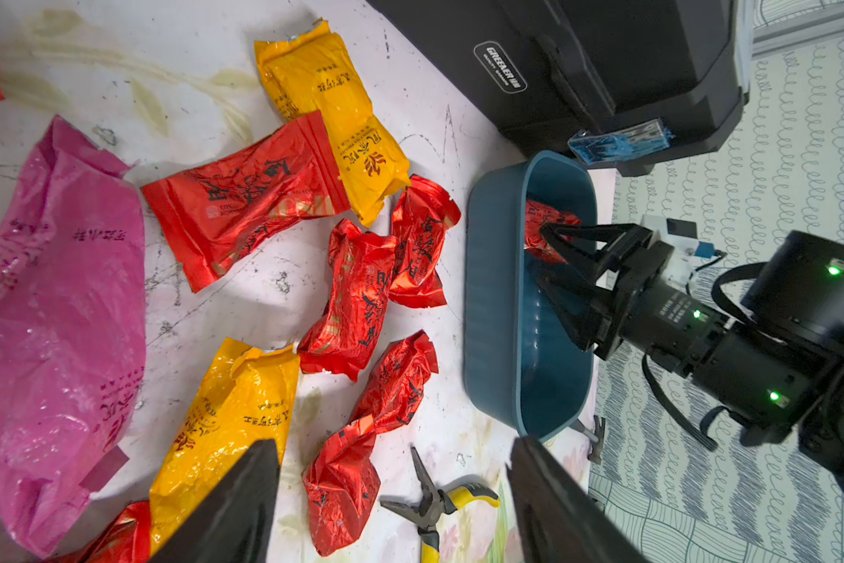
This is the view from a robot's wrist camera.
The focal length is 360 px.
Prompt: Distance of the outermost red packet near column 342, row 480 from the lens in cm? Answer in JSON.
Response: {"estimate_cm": 21.5}

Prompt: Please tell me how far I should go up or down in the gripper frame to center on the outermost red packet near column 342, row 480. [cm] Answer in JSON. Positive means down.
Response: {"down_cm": 12.2}

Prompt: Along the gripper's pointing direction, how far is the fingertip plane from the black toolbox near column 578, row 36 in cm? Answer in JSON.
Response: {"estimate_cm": 21.3}

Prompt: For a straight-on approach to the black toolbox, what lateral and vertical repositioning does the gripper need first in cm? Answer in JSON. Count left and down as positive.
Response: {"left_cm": -12.3, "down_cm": -10.1}

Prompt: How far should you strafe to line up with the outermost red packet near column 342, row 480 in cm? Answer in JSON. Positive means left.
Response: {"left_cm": 3.1}

